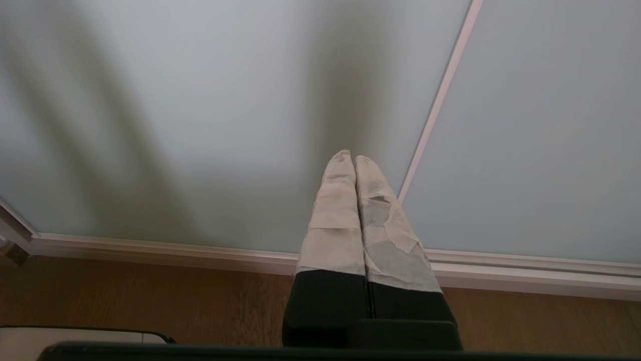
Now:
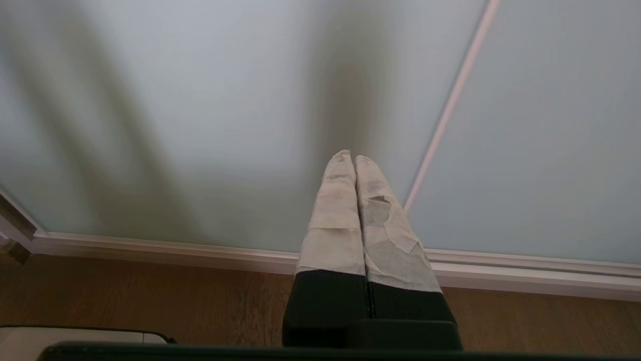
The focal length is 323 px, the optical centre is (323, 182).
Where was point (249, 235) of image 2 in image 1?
[248, 236]
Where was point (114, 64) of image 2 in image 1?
[111, 65]
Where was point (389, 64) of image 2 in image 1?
[387, 64]
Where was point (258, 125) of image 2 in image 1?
[256, 125]
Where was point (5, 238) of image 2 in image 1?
[3, 240]
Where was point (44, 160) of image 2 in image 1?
[42, 161]
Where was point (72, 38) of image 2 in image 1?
[68, 39]
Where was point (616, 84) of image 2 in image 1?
[616, 84]
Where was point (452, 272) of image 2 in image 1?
[452, 272]
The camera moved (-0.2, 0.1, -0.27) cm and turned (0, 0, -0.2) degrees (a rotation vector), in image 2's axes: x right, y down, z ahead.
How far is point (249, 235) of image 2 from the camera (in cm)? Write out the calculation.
Same point in image 1: (248, 236)
Lens distortion: small
Without the rotation = (248, 236) rotated by (0, 0, 0.2) degrees = (248, 236)
Disparity in x = 248 - 249 = -1 px, too small to triangulate
Estimated depth ≈ 77.6 cm
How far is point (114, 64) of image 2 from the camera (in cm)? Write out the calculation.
Same point in image 1: (111, 65)
Lens distortion: small
Without the rotation = (111, 65) rotated by (0, 0, 0.2) degrees = (111, 64)
Disparity in x = 111 - 114 = -3 px, too small to triangulate
Estimated depth ≈ 42.9 cm
